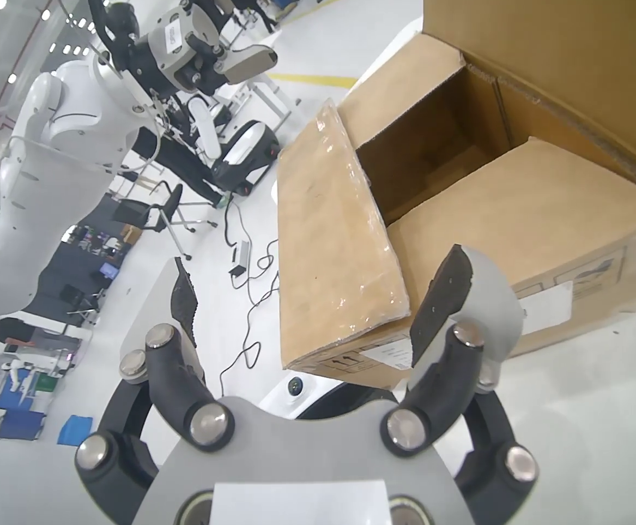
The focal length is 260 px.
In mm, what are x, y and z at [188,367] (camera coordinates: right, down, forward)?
(-38, 30, 74)

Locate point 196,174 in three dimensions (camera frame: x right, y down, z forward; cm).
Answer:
(-122.4, -85.1, 249.2)

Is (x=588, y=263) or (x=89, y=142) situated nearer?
(x=588, y=263)

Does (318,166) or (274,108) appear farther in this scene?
(274,108)

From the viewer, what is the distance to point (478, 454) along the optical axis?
0.07 meters

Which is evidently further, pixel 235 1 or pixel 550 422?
pixel 235 1

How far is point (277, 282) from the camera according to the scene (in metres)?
1.54

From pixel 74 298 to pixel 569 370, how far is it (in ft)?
17.39

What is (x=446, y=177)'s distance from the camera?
0.36 metres

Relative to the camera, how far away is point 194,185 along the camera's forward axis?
254.1cm

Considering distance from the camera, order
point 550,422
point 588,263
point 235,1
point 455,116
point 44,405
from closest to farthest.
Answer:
1. point 588,263
2. point 550,422
3. point 235,1
4. point 455,116
5. point 44,405

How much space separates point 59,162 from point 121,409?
349 millimetres

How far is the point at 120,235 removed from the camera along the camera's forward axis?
161.17 inches

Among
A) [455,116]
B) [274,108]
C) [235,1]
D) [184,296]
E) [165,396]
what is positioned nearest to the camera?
[165,396]

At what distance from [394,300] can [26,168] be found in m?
0.41

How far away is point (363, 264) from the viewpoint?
7.23 inches

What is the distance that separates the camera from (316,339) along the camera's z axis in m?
0.19

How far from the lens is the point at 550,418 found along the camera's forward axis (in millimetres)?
201

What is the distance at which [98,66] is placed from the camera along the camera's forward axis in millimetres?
229

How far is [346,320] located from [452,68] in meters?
0.23

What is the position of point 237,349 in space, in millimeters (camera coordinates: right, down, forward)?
(-486, 517, 1525)

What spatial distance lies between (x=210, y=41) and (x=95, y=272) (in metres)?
5.06

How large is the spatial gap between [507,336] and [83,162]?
41.7 cm
